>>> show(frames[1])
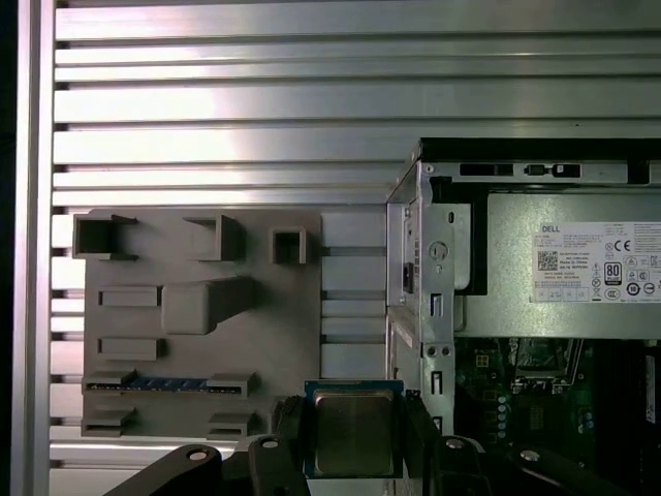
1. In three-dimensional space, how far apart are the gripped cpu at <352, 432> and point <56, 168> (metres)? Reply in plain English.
The vector from the gripped cpu at <352, 432> to point <56, 168> has a length of 0.392 meters.
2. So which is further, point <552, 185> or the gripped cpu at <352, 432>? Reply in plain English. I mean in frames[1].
In terms of distance to the camera, between point <552, 185> and the gripped cpu at <352, 432> the larger belongs to point <552, 185>.
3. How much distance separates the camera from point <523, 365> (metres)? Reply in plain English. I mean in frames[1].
The estimated depth of point <523, 365> from the camera is 0.349 meters.
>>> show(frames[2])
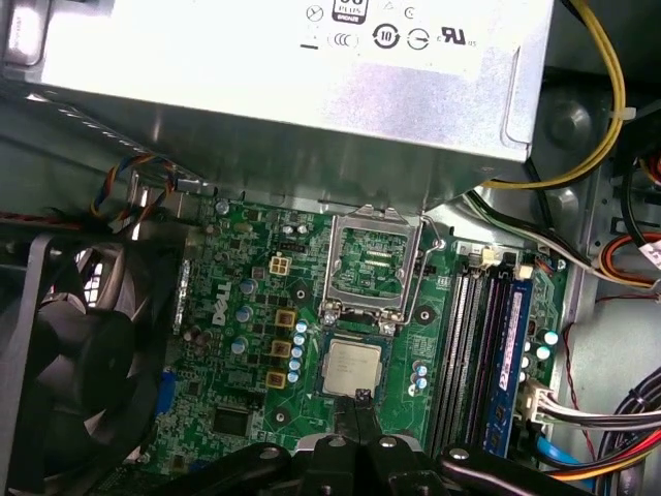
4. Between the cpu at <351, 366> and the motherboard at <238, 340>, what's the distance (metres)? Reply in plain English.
Going straight from the cpu at <351, 366> to the motherboard at <238, 340> covers 0.069 meters.
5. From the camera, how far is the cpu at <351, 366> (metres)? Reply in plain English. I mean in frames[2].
The depth of the cpu at <351, 366> is 0.240 meters.
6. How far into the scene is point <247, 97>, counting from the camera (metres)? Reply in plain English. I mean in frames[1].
The distance from the camera to point <247, 97> is 0.382 meters.
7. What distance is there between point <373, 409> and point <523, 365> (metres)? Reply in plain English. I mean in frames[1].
A straight line from point <373, 409> to point <523, 365> would be 0.254 meters long.
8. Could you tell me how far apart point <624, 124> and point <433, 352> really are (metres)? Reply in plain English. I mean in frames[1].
distance from point <624, 124> to point <433, 352> is roughly 0.322 meters
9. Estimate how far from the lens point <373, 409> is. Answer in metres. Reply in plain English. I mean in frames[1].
Point <373, 409> lies at roughly 0.148 meters from the camera.
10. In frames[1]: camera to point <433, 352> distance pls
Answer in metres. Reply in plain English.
Point <433, 352> lies at roughly 0.200 meters from the camera.
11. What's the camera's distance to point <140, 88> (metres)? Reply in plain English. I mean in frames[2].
Point <140, 88> appears at a camera distance of 0.106 meters.
